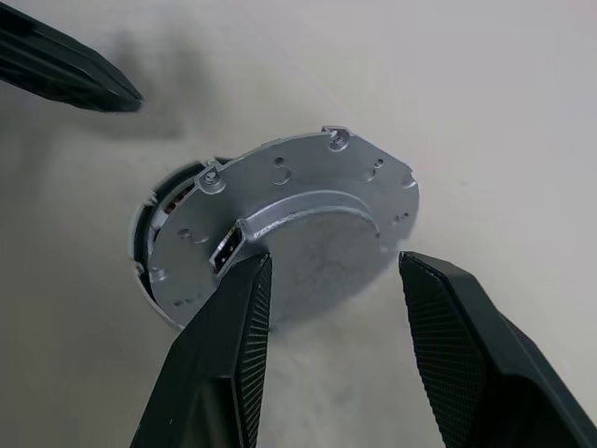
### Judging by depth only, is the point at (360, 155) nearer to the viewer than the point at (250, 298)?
nope

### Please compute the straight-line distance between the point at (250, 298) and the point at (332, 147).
4.9 centimeters

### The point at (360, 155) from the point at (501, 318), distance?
5.6 centimeters

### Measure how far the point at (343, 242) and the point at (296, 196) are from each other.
2.3 centimeters

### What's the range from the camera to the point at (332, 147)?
10.1 centimeters

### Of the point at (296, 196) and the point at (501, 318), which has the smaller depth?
the point at (501, 318)

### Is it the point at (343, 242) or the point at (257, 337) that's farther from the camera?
the point at (343, 242)

